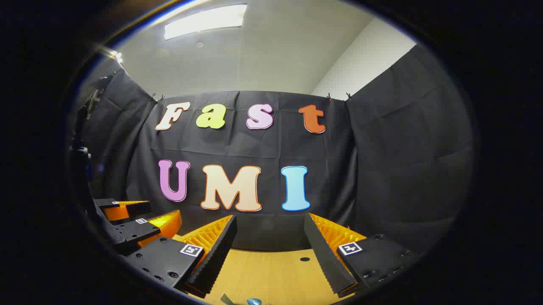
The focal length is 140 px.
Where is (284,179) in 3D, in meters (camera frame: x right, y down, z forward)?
(0.075, 0.164, 0.832)

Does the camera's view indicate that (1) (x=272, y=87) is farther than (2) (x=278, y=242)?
Yes

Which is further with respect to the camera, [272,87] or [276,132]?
[272,87]

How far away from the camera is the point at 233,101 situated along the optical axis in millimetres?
1012

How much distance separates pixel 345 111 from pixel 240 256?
4.936 feet

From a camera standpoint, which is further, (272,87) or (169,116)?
(272,87)

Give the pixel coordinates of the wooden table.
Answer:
(271, 275)

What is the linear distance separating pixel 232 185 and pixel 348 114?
113.9cm

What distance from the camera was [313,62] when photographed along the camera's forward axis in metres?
1.739

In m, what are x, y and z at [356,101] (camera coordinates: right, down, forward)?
(0.746, -0.540, 0.939)

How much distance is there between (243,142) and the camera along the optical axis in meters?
0.899

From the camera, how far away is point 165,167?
29.49 inches

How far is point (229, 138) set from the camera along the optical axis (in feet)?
2.955

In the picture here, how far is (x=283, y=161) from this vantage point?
0.875 meters

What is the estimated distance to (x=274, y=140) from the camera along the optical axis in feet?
3.017

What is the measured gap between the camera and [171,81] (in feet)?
6.084

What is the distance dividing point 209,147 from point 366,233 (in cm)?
128.1

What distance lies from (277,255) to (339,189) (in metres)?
0.650
